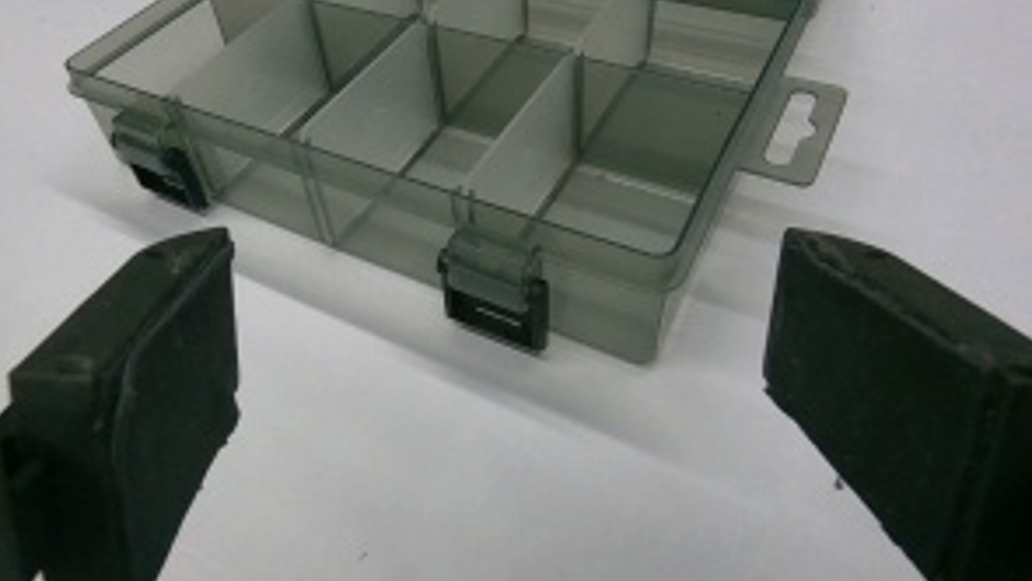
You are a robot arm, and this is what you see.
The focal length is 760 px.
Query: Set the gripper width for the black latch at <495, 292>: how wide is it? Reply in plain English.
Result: Maybe 2.6 centimetres.
